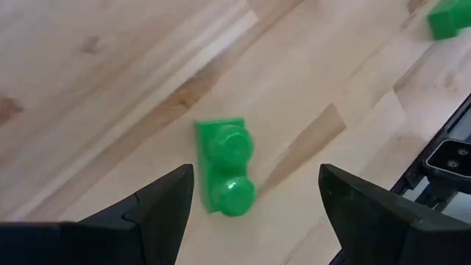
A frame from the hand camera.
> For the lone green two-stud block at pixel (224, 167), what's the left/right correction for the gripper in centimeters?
left 1.8
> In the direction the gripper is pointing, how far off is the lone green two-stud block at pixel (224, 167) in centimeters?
4.3
